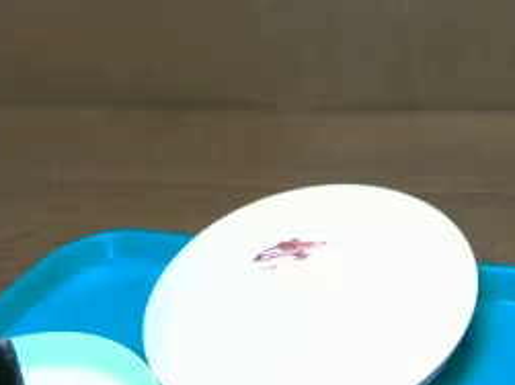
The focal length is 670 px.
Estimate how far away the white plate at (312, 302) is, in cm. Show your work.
True span ≈ 18.3 cm
Edges: (150, 364), (471, 250)
Span in pixels = sqrt((471 - 150)^2 + (364 - 250)^2) = 341 px
Depth = focal length * true span / span in pixels = 670 * 18.3 / 341 = 36.0 cm
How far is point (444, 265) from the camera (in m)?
0.382
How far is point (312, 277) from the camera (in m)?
0.416
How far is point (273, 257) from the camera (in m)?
0.427
